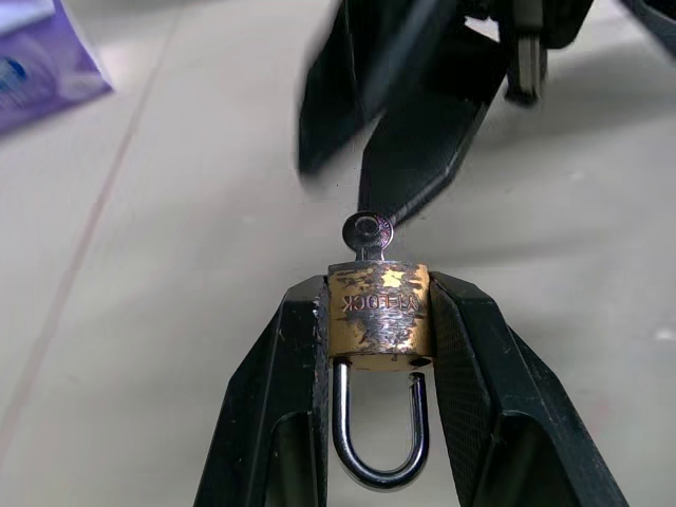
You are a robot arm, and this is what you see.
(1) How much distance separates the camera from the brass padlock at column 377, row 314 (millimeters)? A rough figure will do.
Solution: Around 87 mm.
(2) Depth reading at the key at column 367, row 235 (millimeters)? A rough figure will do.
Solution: Around 102 mm.
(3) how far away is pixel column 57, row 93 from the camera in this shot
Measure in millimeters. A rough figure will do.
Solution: Around 326 mm.
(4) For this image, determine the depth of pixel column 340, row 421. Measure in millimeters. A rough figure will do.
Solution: Around 85 mm.
